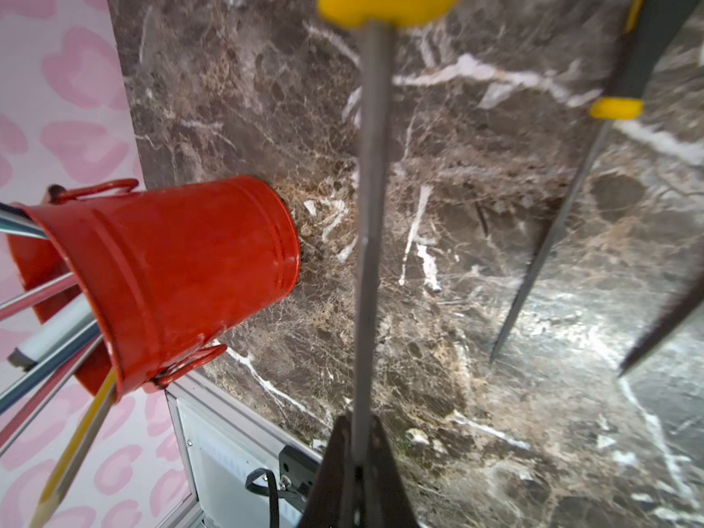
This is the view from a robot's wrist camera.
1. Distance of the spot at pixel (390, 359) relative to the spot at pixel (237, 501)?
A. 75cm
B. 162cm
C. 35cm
C
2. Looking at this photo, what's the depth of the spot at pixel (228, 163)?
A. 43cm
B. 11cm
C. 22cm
C
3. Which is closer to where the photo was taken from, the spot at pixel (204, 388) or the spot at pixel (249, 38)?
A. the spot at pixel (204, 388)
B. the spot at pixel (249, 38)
B
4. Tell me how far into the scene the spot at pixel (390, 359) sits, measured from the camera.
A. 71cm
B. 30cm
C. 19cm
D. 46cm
C
